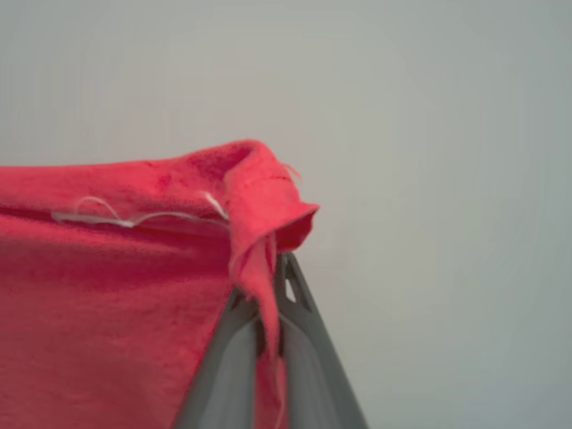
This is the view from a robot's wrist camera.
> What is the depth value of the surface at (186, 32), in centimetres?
roughly 32.2 centimetres
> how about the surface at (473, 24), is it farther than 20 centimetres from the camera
yes
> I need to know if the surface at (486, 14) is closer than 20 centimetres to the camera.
no
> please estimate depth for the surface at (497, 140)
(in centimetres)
roughly 35.4 centimetres
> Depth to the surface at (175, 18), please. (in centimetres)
roughly 31.8 centimetres
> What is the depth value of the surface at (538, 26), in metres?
roughly 0.326 metres
